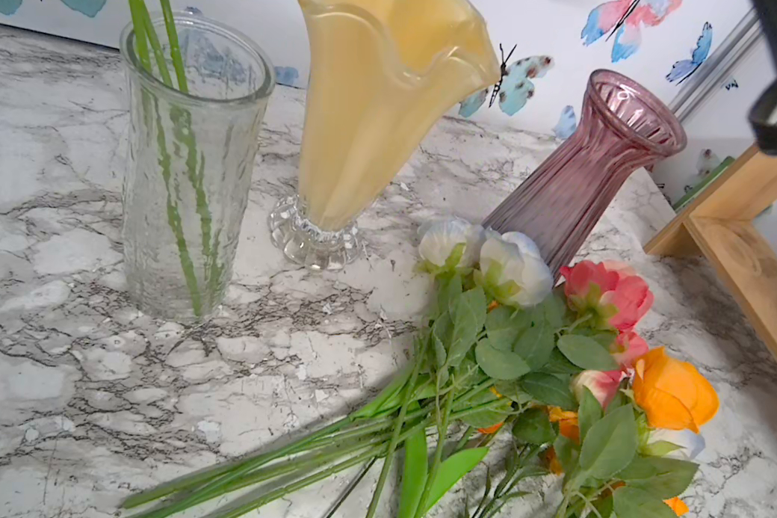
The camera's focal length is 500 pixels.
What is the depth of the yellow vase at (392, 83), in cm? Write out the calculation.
Actual span ≈ 12.2 cm
Edges: (309, 84), (494, 83)
Apparent span = √((494 − 309)² + (84 − 83)²) = 185 px
Distance = focal length × actual span / apparent span = 500 × 12.2 / 185 = 33.0 cm
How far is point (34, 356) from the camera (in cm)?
33.8
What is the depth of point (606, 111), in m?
0.40
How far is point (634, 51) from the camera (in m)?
0.77
